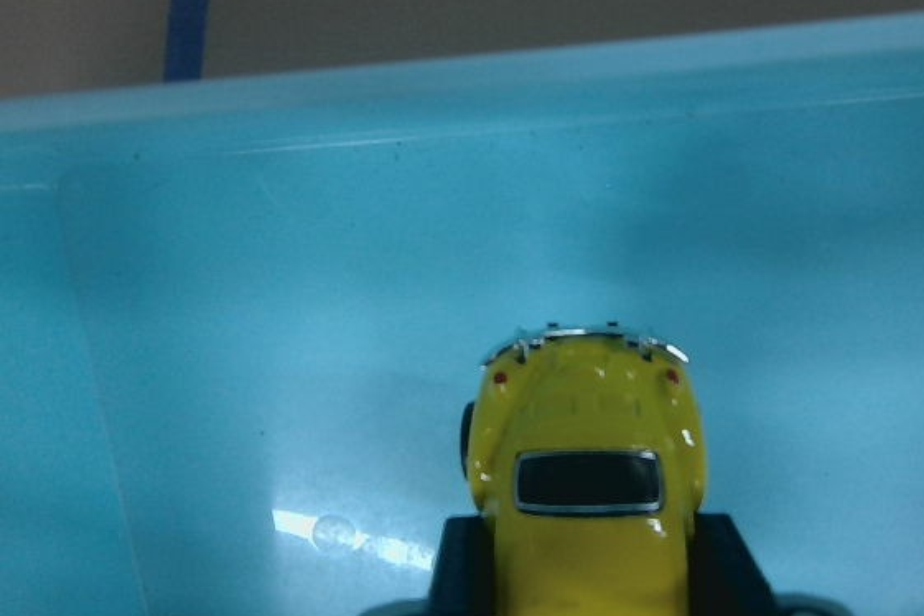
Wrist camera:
Prompt: Up-down offset from the TCP line to the yellow beetle car, per the wrist camera? (Unit: inches) Return JSON. Use signs: + is up.
Response: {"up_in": 0.6}

